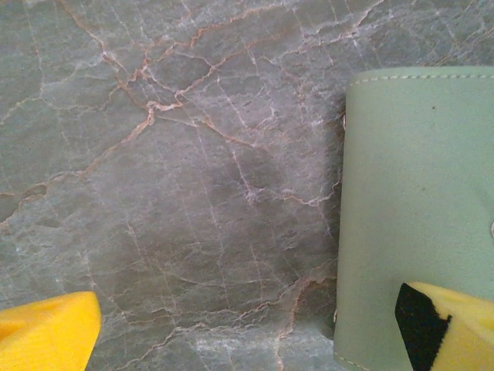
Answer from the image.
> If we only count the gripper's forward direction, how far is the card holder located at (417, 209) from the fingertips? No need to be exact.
0.02 meters.
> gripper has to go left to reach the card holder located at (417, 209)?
No.
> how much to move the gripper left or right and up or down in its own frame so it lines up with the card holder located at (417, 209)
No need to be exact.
Right 0.06 meters / up 0.02 meters.
